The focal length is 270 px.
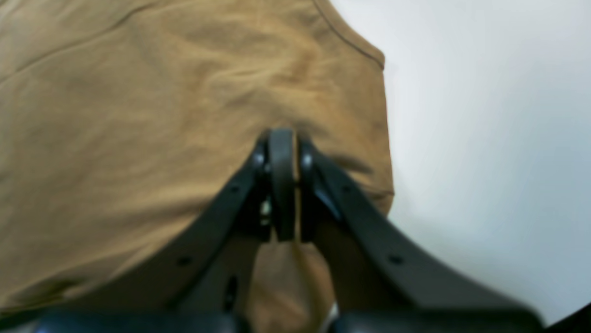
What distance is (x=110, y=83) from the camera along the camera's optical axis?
192 mm

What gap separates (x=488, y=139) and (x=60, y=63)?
30.2 cm

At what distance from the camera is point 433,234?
0.147m

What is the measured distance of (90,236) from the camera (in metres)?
0.167

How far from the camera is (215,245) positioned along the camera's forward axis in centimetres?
6.2

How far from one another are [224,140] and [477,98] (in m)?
0.166

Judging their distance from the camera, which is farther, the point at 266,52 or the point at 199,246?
the point at 266,52

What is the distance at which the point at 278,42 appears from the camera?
0.630 feet

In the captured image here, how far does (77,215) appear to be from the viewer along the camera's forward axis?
17.0 centimetres

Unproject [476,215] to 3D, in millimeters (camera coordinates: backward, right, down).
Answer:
(-150, 102, 27)

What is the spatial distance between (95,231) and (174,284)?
6.26 inches

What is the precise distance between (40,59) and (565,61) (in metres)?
0.375

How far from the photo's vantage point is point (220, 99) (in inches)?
7.13

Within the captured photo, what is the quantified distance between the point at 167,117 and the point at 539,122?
0.785 feet

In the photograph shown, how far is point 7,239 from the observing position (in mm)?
168

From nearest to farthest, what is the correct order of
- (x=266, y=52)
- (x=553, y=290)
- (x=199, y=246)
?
(x=199, y=246) → (x=553, y=290) → (x=266, y=52)

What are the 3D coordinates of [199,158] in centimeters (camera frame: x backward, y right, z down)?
(-17.4, -6.4, -0.6)

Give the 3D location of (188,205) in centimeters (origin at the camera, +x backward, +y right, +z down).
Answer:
(-16.5, -6.7, 2.5)

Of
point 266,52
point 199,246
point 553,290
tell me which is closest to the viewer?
point 199,246

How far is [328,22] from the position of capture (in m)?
0.195

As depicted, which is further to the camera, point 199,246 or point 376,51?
point 376,51

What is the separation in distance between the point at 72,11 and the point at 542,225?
0.357 metres
